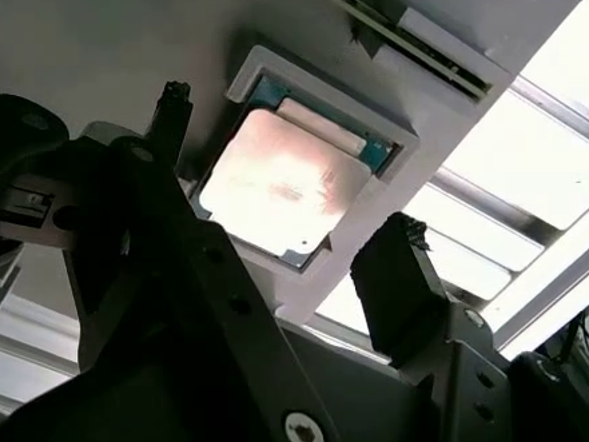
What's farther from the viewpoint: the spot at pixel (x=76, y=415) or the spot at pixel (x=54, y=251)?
spot at pixel (x=54, y=251)
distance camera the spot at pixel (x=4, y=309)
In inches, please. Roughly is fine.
8
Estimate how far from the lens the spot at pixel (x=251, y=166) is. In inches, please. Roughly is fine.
6
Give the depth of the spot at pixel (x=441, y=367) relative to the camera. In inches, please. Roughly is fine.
4
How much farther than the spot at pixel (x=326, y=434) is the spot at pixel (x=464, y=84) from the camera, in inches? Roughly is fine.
3
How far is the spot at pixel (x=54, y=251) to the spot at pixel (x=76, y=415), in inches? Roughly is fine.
6
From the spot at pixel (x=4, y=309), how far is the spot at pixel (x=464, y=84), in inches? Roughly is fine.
8
